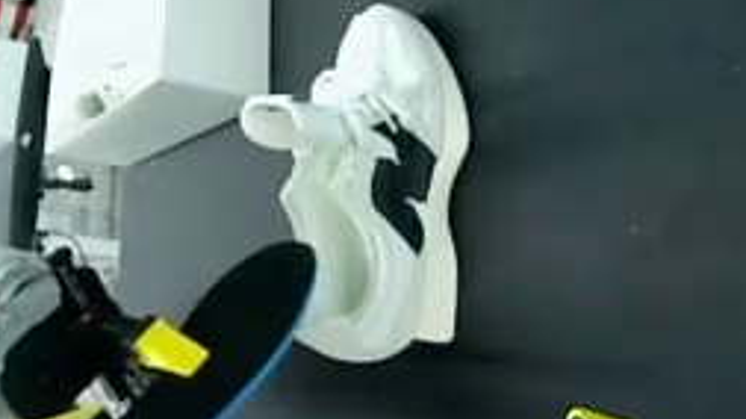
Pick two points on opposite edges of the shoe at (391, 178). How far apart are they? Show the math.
Real size: about 14.1 cm
Edges: (285, 208), (461, 160)
Size in the image = sqrt((461 - 285)^2 + (208 - 160)^2) = 182 px
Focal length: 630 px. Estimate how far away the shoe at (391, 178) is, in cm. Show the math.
Depth = focal length * real size / size in the image = 630 * 14.1 / 182 = 48.8 cm
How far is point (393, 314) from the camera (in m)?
0.432
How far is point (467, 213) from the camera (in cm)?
48.3
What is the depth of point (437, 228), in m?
0.472
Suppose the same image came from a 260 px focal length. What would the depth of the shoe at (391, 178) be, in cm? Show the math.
Depth = focal length * real size / size in the image = 260 * 14.1 / 182 = 20.1 cm
